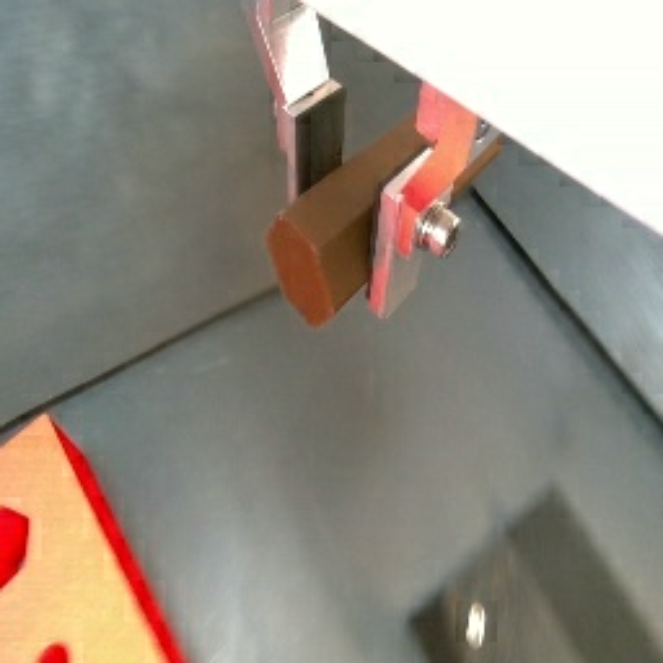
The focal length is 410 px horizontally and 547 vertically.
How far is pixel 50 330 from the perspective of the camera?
0.925 feet

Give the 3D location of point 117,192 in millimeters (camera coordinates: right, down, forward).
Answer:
(-145, -75, 284)

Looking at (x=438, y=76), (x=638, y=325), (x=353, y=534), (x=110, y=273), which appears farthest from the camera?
(x=638, y=325)

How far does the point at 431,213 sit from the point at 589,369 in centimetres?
29.0

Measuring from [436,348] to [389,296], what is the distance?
21.3cm

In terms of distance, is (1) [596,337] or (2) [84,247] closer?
(2) [84,247]

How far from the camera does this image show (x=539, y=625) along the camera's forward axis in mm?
240

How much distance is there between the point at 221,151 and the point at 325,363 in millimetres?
145

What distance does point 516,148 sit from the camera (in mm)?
378

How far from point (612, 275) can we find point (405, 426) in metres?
0.195

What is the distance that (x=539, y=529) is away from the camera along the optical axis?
248 millimetres

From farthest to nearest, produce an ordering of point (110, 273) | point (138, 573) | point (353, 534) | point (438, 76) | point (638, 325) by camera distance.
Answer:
point (638, 325)
point (110, 273)
point (353, 534)
point (138, 573)
point (438, 76)

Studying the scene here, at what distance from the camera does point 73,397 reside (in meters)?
0.297

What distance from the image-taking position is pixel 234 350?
1.047 feet

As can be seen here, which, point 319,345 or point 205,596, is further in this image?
point 319,345

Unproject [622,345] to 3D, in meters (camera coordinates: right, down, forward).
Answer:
(0.236, 0.007, 0.317)

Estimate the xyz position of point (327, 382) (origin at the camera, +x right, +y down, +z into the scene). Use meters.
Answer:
(0.003, 0.027, 0.311)

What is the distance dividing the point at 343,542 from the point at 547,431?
167mm

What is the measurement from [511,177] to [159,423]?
1.132 feet

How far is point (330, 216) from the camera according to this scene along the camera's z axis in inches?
5.07

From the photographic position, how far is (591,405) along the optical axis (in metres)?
0.312

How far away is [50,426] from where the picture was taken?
0.236 meters

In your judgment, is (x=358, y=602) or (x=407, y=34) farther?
(x=358, y=602)
